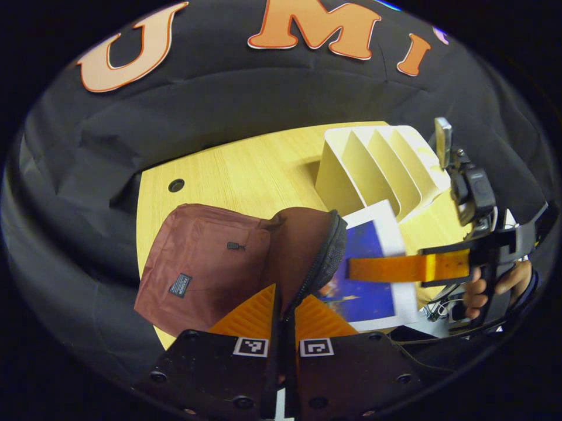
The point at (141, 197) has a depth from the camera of 50 centimeters.
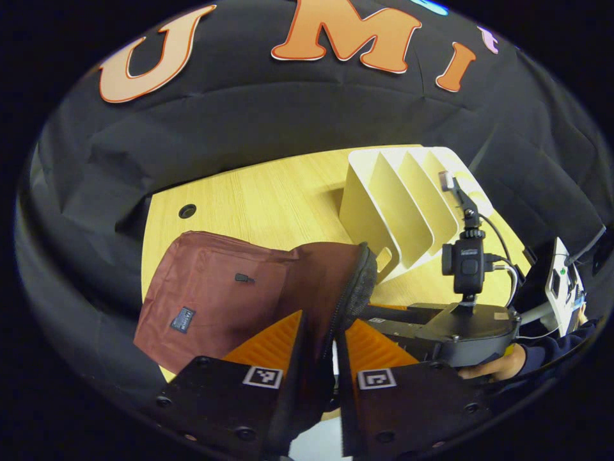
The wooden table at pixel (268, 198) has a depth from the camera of 56 centimeters.
